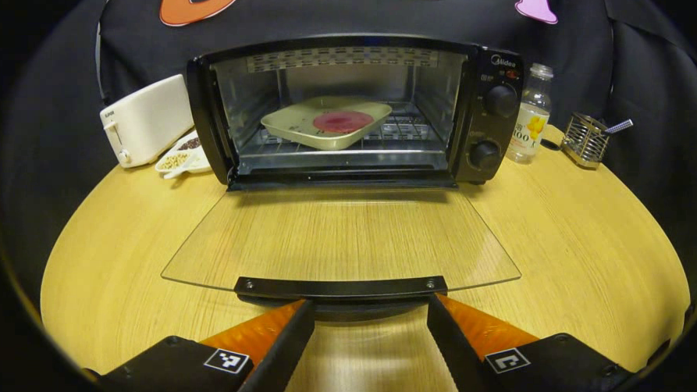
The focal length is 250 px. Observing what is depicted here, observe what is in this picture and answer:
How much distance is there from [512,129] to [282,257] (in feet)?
0.927

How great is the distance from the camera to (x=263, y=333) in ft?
0.324

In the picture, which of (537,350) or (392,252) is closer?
(537,350)

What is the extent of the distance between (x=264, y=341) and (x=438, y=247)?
18.2 cm

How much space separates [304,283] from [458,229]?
0.548 feet

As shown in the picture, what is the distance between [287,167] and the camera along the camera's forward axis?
28.0 centimetres

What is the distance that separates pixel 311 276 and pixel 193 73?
0.246 metres

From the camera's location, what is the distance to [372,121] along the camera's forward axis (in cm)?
31.2

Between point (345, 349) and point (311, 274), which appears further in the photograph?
point (311, 274)

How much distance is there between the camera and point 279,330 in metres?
0.104

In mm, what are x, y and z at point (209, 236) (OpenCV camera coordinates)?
(-158, 51, 247)

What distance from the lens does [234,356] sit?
69 millimetres

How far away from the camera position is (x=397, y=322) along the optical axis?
166mm

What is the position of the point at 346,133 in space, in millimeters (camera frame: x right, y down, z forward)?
(-3, -84, 288)

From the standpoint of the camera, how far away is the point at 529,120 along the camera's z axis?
281 mm

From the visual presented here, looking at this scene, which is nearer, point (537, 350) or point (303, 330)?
point (537, 350)

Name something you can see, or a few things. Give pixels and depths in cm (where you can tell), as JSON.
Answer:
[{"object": "clear bottle", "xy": [528, 114]}, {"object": "wire holder", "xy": [586, 137]}, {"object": "white toaster", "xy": [146, 120]}, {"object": "black electric oven", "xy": [353, 114], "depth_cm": 33.3}]

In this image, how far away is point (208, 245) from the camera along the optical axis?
9.32 inches
